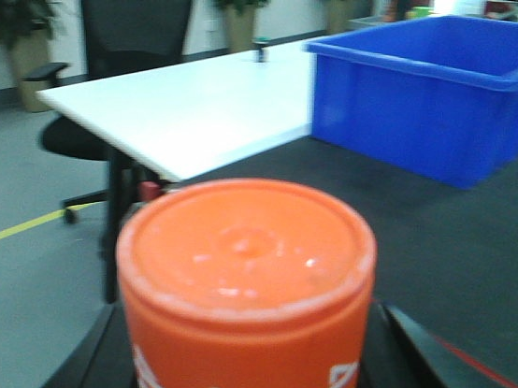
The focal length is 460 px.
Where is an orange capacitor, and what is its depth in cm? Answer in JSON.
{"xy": [246, 300], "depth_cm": 7.1}
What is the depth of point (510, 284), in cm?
52.6
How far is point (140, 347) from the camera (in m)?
0.077
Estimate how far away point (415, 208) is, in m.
0.670
